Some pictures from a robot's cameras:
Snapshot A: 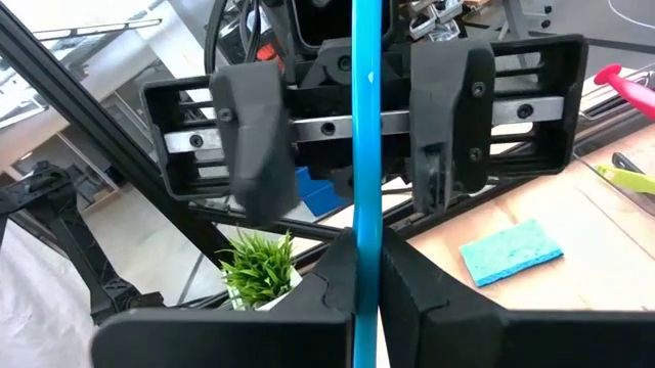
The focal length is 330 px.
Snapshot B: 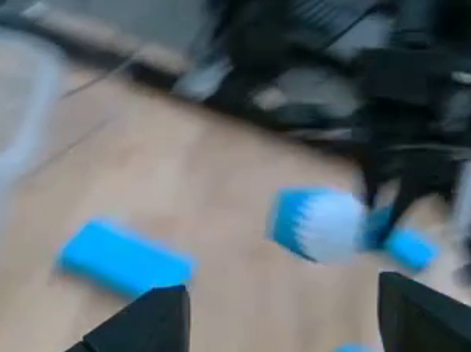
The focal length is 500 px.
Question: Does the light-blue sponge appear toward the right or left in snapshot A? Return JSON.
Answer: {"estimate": "right"}

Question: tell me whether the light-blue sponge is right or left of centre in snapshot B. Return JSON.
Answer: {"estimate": "left"}

